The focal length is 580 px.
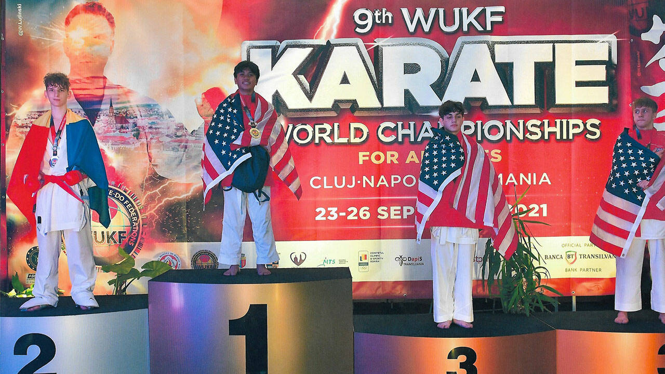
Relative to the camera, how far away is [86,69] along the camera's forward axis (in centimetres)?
507

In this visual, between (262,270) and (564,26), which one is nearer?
(262,270)

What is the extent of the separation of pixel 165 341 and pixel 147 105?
2355 millimetres

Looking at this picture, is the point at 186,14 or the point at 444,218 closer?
the point at 444,218

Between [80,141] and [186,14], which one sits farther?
[186,14]

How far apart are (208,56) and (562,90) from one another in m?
3.15

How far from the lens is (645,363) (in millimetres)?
3539

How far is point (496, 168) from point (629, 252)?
152 cm

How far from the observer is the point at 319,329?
3.52m

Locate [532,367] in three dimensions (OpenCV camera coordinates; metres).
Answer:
(1.24, 1.12, 3.57)

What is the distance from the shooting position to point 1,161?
5082mm

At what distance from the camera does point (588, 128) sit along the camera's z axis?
5.15 m

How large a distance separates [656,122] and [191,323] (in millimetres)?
4379

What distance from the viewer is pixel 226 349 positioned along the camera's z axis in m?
3.43

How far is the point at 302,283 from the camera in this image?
3.49 metres

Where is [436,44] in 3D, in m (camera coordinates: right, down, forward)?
(0.92, -1.26, 5.10)

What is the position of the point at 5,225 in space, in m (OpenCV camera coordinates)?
(-2.89, 0.34, 5.11)

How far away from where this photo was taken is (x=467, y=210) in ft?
12.2

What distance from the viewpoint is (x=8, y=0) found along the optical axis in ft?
16.6

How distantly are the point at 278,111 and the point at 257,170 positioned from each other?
141cm

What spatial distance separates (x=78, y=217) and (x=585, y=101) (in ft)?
13.9
